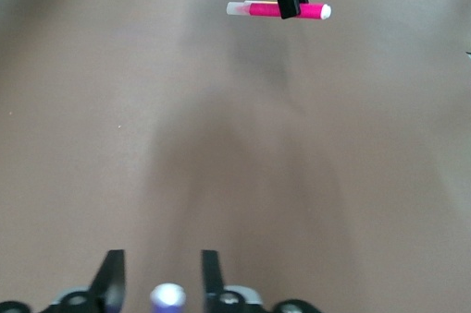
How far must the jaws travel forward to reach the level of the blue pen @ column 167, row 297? It's 28mm.
